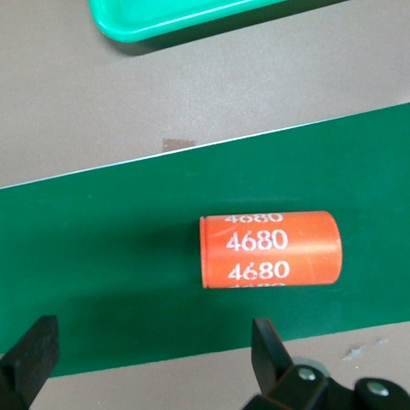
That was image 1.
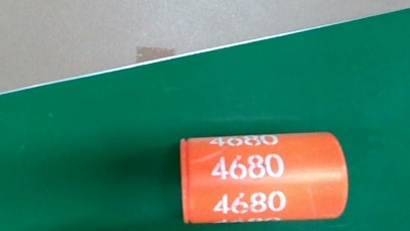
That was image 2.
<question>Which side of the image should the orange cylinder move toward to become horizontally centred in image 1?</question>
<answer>Left.</answer>
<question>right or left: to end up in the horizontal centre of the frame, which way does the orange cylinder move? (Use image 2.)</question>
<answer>Left.</answer>
